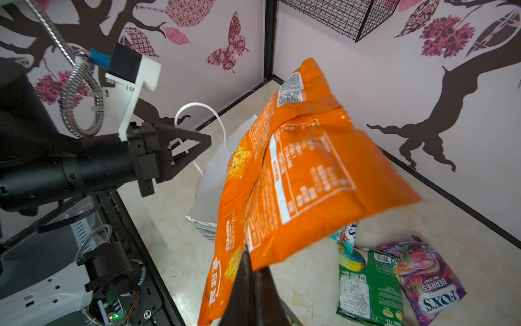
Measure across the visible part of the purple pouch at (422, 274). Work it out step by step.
True span ≈ 11.3 cm
Opposite edges: (401, 286), (445, 262)
Span in the image = √((445 − 401)² + (286 − 262)²) = 50 px
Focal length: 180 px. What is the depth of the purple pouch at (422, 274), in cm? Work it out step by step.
Distance = focal length × true span / span in the image = 180 × 11.3 / 50 = 40.7 cm
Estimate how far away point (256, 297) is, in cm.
6.5
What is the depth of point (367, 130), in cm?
64.8
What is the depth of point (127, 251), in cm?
47.3
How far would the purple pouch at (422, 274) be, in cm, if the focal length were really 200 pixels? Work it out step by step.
Distance = focal length × true span / span in the image = 200 × 11.3 / 50 = 45.2 cm
